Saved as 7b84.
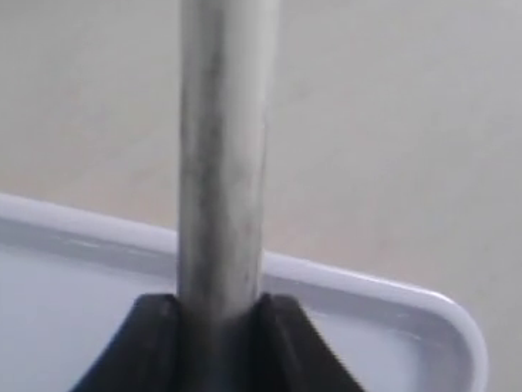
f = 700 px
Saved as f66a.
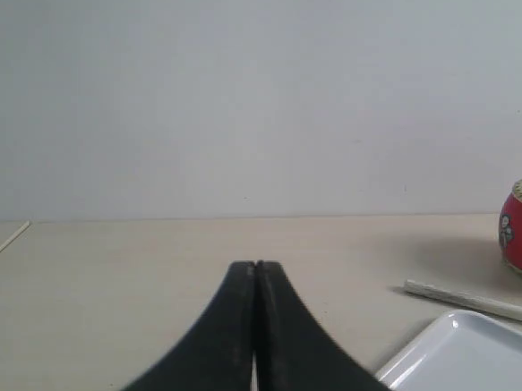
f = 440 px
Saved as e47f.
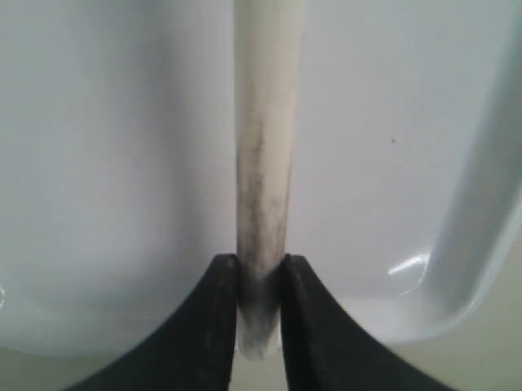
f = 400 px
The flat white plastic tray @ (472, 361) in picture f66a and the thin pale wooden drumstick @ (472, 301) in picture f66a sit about 10 centimeters from each other.
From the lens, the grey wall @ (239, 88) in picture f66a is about 64 centimeters away.
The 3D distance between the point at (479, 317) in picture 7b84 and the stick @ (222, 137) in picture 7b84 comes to 19 centimeters.
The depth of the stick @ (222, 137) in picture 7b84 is 10 centimeters.
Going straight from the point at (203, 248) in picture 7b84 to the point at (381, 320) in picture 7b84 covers 15 centimeters.
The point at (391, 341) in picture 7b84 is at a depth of 25 centimeters.
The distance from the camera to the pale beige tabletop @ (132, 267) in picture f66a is 59 centimeters.
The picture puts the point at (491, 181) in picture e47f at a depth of 14 centimeters.
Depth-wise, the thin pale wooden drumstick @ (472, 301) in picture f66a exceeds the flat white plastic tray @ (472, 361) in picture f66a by 8 centimeters.
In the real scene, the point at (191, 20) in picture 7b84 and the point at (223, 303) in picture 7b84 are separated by 4 centimeters, point to point.
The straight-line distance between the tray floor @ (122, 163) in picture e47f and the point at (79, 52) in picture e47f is 4 centimeters.
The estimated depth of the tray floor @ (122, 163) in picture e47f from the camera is 13 centimeters.
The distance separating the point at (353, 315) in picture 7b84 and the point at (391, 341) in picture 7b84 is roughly 2 centimeters.
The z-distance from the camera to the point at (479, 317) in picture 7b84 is 26 centimeters.
